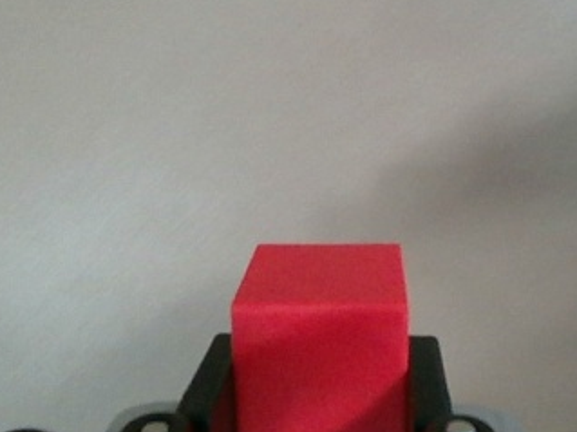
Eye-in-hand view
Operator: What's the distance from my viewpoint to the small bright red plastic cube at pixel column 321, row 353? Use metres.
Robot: 0.139 m
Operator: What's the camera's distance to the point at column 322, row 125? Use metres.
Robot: 0.282 m
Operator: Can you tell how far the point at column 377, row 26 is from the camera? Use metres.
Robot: 0.273 m
